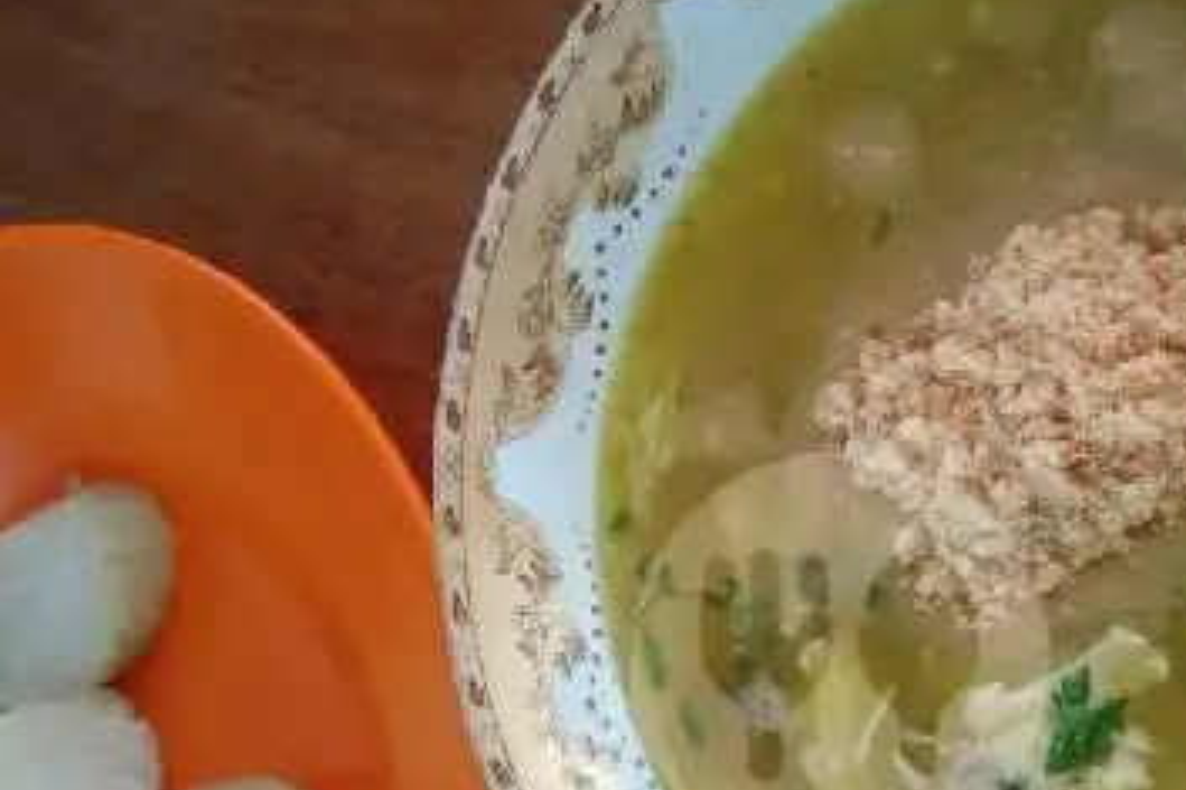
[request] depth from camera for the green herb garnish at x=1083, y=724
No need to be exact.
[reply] around 599 millimeters
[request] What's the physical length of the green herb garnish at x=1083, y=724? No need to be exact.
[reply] around 15 millimeters
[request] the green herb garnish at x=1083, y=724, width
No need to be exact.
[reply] around 10 millimeters
